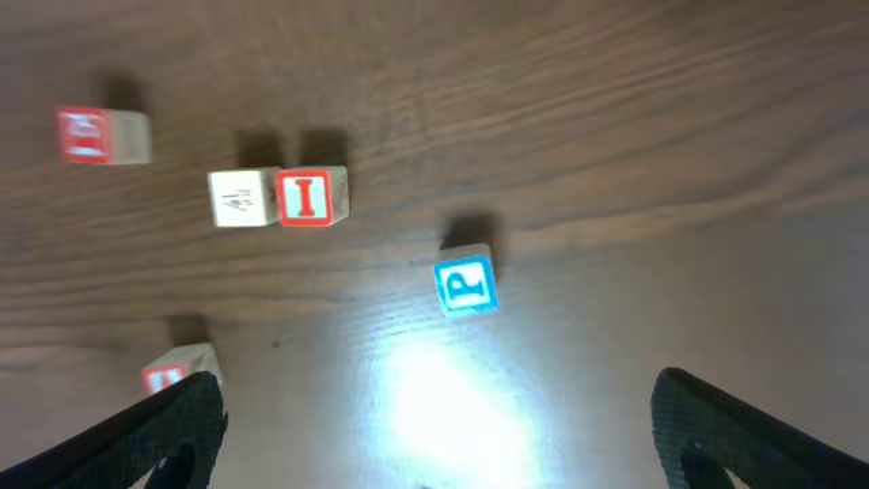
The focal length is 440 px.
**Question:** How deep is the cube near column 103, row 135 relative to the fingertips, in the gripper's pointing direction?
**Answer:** Around 17.1 centimeters forward.

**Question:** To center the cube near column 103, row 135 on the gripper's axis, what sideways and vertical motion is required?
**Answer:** It needs 18.1 centimeters to the left and 2.5 centimeters up.

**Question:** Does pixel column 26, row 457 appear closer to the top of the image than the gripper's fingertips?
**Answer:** No.

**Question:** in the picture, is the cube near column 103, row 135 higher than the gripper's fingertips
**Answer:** Yes.

